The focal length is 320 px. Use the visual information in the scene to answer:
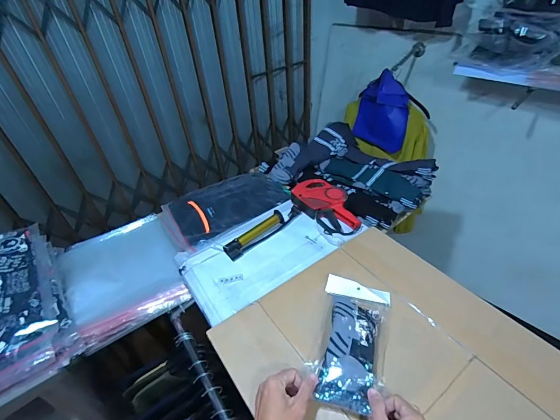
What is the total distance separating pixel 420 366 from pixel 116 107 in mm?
1792

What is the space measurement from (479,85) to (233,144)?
4.479 feet

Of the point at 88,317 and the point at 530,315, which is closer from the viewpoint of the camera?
the point at 88,317

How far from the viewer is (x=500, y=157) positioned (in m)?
1.433

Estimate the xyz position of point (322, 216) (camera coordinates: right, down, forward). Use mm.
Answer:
(120, 17, 895)

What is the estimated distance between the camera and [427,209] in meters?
1.756

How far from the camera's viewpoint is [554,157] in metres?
1.311

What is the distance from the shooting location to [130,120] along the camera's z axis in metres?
1.724

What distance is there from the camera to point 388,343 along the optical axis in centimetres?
61.5

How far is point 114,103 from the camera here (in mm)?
1649

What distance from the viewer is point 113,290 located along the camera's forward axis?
0.883 meters

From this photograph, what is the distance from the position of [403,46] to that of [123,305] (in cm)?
165.6

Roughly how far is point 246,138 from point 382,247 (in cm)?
150.1

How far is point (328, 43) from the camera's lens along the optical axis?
1.869 meters

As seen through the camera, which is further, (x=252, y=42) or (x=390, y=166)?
(x=252, y=42)

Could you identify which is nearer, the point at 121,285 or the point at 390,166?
the point at 121,285

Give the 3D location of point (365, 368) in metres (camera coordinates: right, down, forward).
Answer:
(0.147, 0.275, 0.547)

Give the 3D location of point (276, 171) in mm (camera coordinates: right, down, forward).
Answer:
(-12, -140, 1137)

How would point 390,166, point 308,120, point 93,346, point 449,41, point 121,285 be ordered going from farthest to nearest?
point 308,120, point 449,41, point 390,166, point 121,285, point 93,346

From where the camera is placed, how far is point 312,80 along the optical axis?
2.079 m

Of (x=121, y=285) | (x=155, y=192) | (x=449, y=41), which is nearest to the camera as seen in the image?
(x=121, y=285)

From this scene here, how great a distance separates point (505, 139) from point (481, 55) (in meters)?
0.445

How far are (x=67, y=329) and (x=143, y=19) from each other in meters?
1.458
